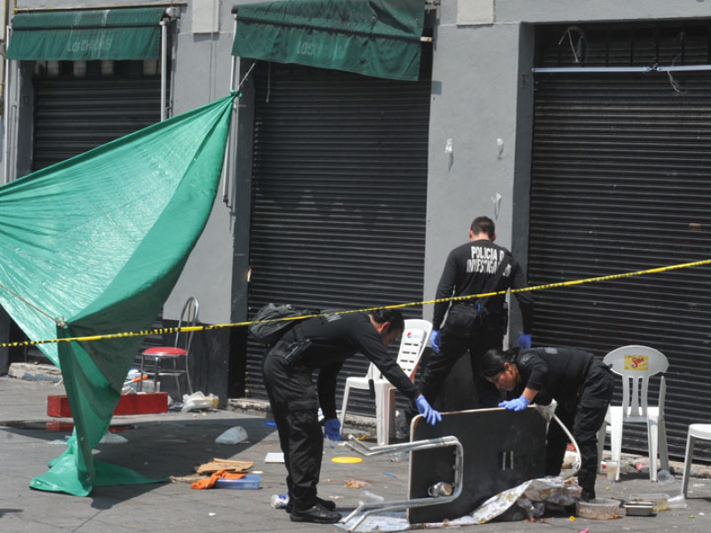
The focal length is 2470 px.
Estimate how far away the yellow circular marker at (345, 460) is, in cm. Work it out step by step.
Edges: (331, 460), (362, 460)
True size across the view ≈ 26.2 cm
Size in pixels = 362 − 331 = 31 px
Depth = focal length × true size / size in pixels = 2470 × 26.2 / 31 = 2087.5 cm
